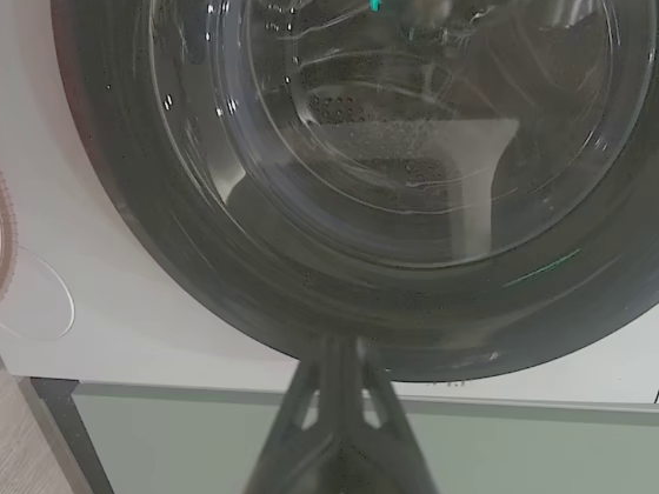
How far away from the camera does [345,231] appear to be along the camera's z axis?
521 mm

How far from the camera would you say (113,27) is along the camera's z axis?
41.6 centimetres

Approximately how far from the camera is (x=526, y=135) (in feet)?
1.479

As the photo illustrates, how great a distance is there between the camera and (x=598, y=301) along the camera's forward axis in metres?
0.443

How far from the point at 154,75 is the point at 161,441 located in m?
0.444

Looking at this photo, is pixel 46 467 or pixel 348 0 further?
pixel 46 467

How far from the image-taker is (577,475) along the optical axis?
23.55 inches

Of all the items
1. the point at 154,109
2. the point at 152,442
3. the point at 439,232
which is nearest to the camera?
the point at 154,109

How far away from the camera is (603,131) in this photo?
1.400ft

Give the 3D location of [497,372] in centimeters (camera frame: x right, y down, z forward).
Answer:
(14.4, 10.7, 48.1)

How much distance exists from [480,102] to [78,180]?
0.344 meters

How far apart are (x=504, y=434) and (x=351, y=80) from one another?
388 mm

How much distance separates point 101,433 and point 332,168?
451 mm

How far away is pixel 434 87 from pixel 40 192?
35.3 cm

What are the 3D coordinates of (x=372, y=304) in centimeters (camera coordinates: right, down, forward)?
(3.7, 4.9, 49.6)

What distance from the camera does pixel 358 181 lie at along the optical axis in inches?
19.95

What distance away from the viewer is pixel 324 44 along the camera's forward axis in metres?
0.472

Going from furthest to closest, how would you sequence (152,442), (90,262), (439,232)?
(152,442)
(90,262)
(439,232)

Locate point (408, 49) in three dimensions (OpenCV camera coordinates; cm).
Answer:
(6.2, -15.0, 46.2)

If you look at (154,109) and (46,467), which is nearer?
(154,109)

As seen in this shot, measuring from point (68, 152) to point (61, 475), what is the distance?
521mm

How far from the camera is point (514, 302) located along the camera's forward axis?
0.469 m

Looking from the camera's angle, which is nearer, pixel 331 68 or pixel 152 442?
pixel 331 68
